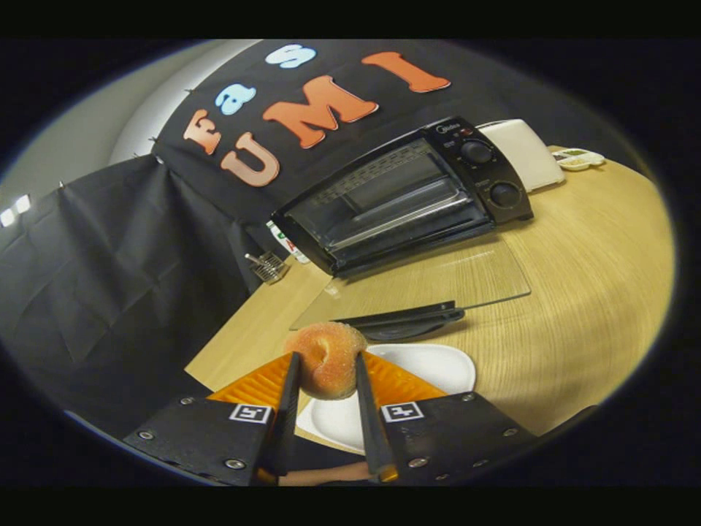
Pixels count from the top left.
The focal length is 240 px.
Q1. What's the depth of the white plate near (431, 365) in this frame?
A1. 17.8 centimetres

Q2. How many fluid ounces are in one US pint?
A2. 16 fluid ounces

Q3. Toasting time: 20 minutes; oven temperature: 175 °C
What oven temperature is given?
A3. 175 °C

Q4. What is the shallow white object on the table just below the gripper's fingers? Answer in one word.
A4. Plate

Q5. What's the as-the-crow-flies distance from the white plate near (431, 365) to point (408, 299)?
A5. 11.7 centimetres

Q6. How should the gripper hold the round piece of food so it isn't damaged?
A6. Squeeze it only lightly from both sides, so it stays put without being crushed.

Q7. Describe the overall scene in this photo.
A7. A gripper with two fingers holds a round, golden-brown baked item above a light wooden table. A black toaster oven stands behind it with its glass door open. Dark cloth hangs in the background, decorated with large orange and blue letters.

